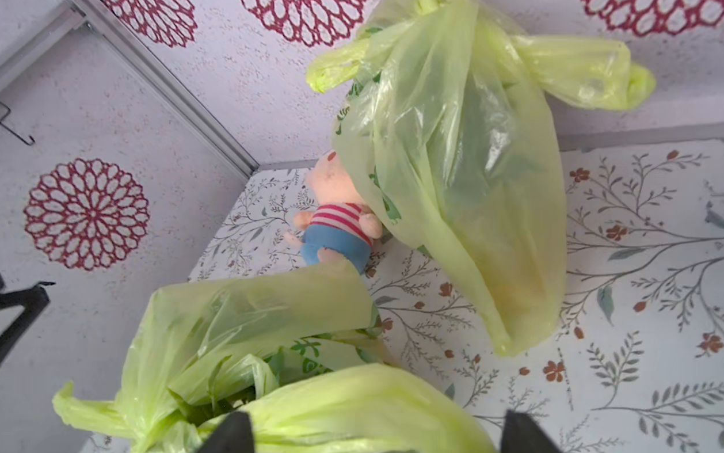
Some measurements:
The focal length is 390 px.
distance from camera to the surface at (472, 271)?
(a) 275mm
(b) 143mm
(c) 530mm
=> a
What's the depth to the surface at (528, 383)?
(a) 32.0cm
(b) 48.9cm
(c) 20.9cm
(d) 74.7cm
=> a
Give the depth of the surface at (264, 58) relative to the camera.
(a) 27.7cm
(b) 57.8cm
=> b
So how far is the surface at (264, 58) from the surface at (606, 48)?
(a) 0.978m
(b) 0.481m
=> b
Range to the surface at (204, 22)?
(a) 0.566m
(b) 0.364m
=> a
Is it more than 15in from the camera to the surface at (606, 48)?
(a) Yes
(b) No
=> b
